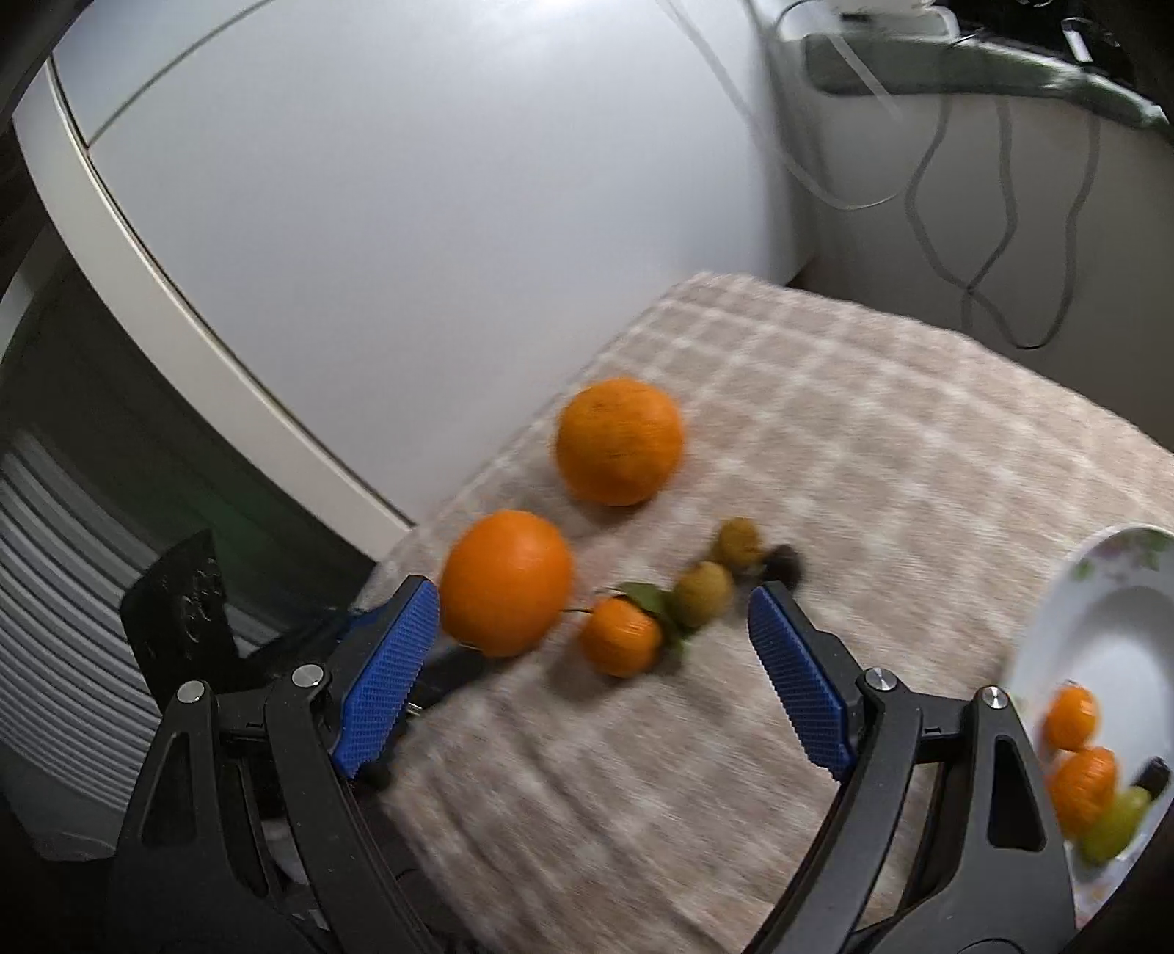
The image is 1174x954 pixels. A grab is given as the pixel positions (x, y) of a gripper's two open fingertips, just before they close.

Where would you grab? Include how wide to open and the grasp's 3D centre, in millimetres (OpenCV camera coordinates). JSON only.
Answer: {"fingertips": [[553, 489], [693, 412]], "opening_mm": 90, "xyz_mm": [18, -7, 253]}

